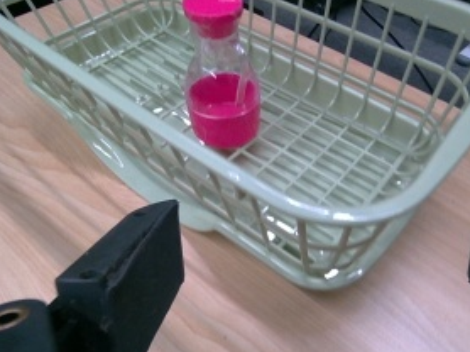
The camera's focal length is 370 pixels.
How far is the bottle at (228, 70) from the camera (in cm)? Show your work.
Real span ≈ 5.1 cm
Edges: (188, 71), (252, 70)
Span in the image = √((252 − 188)² + (71 − 70)²) = 64 px
Distance from the camera = focal length × real span / span in the image = 370 × 5.1 / 64 = 29.5 cm
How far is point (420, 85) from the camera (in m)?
1.470
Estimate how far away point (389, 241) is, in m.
0.267
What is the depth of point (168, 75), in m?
0.406
